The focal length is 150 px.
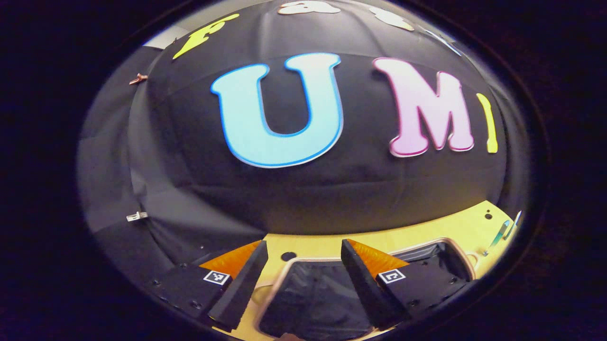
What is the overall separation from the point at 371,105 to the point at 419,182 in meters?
0.273

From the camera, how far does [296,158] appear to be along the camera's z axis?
34.7 cm

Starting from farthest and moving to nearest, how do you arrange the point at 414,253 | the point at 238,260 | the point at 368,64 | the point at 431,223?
the point at 431,223 > the point at 414,253 > the point at 368,64 > the point at 238,260

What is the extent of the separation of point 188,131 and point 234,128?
17.4cm

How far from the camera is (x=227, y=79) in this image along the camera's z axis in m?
0.269

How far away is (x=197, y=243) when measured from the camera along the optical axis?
419 millimetres

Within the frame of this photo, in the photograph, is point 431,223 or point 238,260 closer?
point 238,260

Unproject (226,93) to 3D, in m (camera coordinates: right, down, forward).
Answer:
(-0.192, -0.221, 0.285)

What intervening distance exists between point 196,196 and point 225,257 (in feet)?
1.502

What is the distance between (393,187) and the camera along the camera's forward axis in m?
0.365

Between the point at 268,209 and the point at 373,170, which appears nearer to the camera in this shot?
the point at 373,170

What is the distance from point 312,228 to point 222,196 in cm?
32.2

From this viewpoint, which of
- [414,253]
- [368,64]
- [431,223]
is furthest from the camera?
[431,223]

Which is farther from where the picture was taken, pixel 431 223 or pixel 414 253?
pixel 431 223

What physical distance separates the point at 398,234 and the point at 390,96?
20.65 inches

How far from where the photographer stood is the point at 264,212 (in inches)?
18.17

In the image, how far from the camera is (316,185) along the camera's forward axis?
0.387 meters

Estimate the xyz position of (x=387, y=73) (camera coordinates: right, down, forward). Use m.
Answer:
(0.182, -0.257, 0.237)

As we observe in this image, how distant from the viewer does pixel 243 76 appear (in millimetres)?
266

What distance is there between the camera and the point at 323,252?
1.493 ft

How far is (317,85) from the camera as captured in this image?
0.272 meters

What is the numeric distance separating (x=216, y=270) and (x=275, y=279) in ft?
1.290

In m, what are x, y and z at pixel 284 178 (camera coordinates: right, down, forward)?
(-0.056, 0.014, 0.384)
